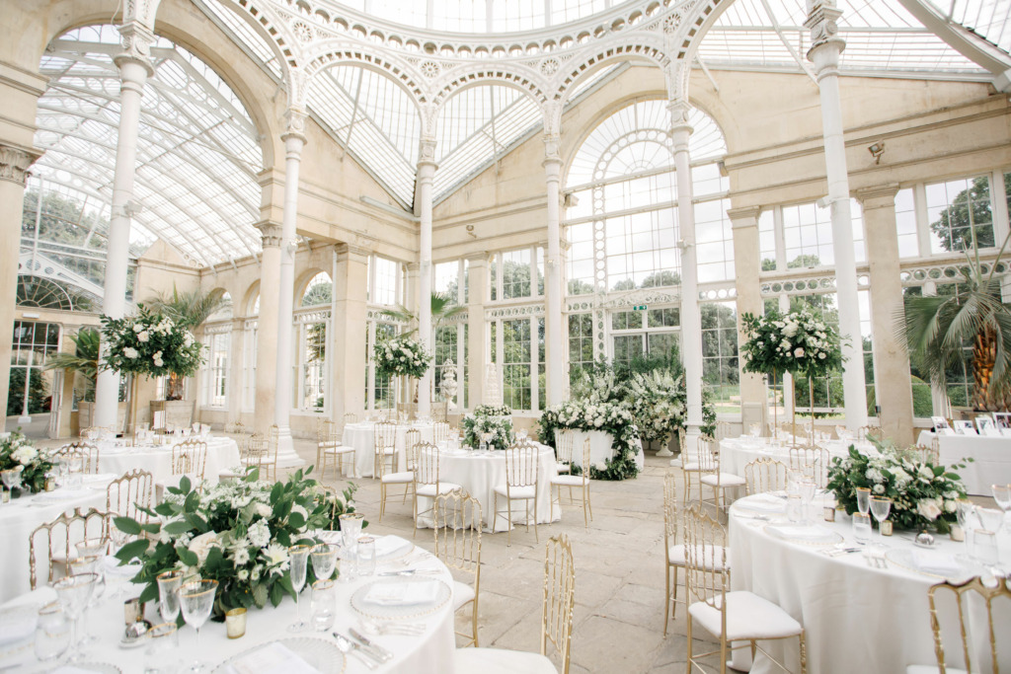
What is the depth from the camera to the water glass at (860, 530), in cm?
275.2
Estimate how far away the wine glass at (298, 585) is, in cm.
173.9
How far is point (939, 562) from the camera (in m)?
2.279
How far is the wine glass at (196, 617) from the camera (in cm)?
149.1
